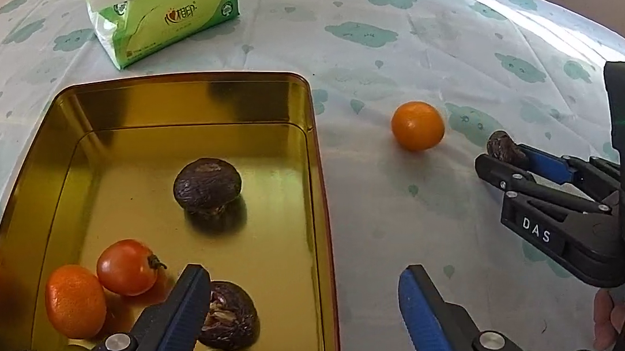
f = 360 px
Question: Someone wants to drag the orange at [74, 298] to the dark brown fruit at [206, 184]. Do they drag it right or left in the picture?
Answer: right

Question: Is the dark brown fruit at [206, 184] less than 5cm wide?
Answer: yep

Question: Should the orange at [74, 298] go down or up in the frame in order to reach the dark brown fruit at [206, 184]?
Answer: up

